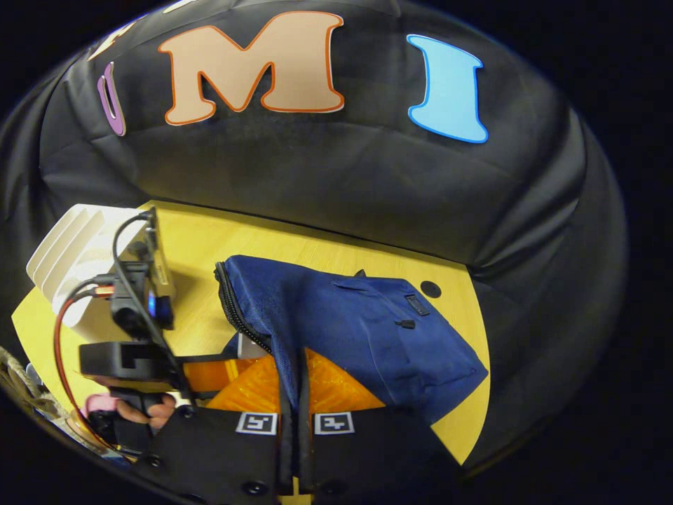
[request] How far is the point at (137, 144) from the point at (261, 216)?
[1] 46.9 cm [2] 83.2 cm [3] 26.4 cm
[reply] [1]
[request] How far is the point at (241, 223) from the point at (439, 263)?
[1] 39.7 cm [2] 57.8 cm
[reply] [2]
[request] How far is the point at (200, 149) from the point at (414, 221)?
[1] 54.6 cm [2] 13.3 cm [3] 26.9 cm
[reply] [1]
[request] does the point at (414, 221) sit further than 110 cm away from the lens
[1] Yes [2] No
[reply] [2]
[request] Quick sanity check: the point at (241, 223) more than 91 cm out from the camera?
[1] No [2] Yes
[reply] [1]
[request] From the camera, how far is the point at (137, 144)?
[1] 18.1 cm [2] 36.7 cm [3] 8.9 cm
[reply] [2]
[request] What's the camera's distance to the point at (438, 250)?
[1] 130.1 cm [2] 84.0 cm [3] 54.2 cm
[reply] [3]
